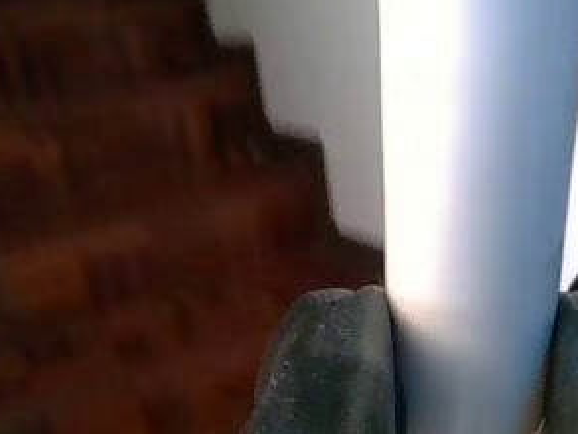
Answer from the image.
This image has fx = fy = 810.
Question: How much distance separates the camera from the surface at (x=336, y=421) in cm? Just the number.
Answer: 6.9

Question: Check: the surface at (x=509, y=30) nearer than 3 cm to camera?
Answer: No

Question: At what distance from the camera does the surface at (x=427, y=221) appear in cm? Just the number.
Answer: 8.2

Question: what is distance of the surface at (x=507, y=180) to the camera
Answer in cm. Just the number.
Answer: 7.8

